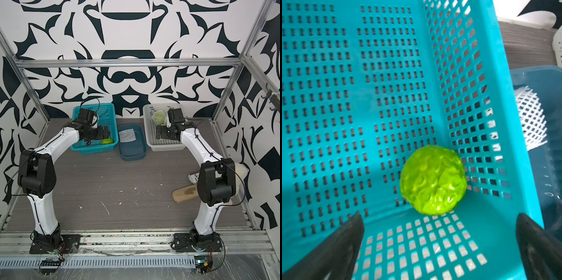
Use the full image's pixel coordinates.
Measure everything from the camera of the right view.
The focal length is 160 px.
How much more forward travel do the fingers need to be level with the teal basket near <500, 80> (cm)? 7.2
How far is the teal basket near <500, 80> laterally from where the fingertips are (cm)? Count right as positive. 5.3
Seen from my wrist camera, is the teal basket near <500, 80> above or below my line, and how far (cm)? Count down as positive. -6.7
